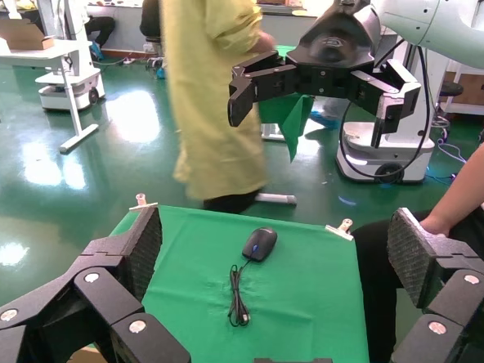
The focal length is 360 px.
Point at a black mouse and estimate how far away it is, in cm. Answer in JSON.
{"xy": [259, 243], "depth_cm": 79.2}
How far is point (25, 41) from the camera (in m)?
2.234
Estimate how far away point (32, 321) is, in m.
0.091
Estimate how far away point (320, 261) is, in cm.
79.4
